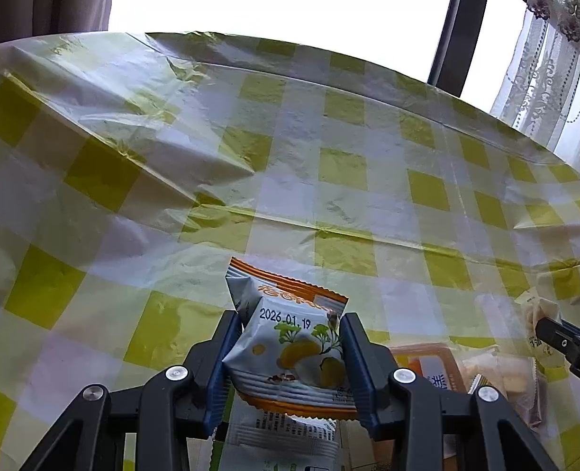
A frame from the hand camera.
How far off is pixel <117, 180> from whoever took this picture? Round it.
Looks like 21 cm.
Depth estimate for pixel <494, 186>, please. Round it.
I'd say 36 cm.
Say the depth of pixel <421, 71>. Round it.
About 56 cm.
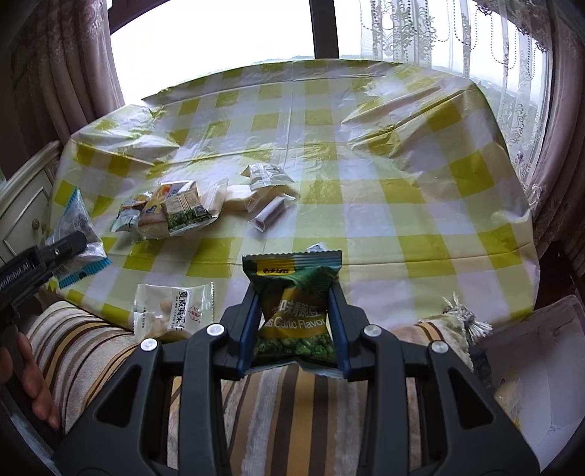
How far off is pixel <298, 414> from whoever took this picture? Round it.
Looks like 9 cm.
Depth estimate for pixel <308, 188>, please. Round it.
I'd say 31 cm.
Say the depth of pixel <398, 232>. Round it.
About 23 cm.
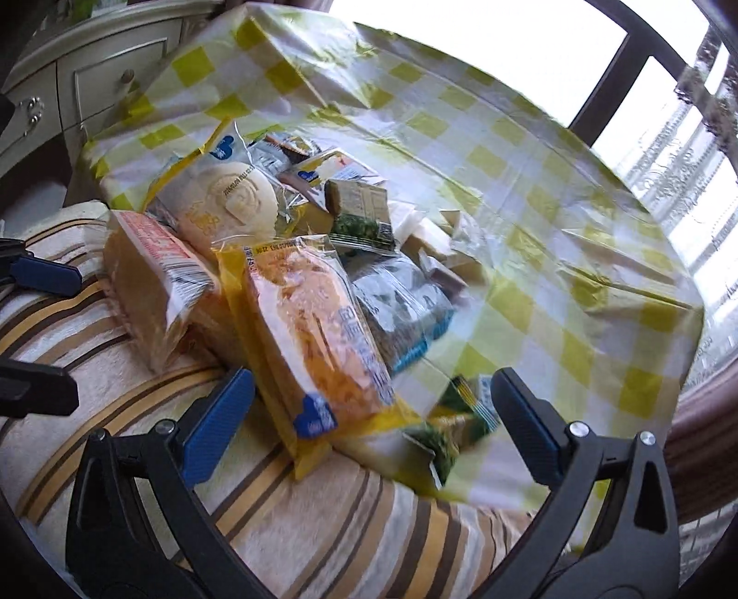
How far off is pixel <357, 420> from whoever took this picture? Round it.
Looks like 12 cm.
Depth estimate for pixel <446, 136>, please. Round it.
I'd say 40 cm.
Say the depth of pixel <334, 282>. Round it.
About 15 cm.
